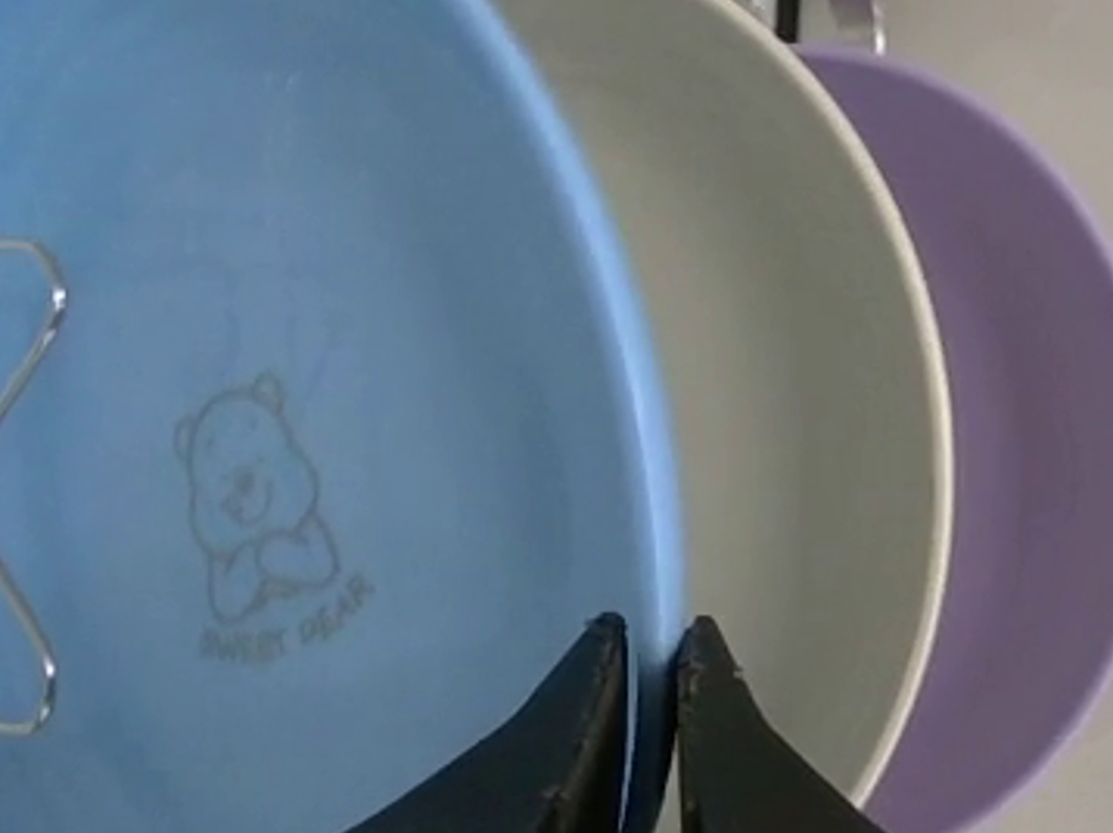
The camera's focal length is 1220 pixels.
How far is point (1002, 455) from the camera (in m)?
0.28
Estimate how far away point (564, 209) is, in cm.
14.7
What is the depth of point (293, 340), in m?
0.18
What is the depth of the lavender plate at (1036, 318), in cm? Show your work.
Physical span ~ 14.6 cm
Edge pixels: (969, 96), (1028, 781)
Span in the image = sqrt((1028 - 969)**2 + (781 - 96)**2) = 688 px
Distance = focal length * physical span / span in the image = 1220 * 14.6 / 688 = 25.9 cm
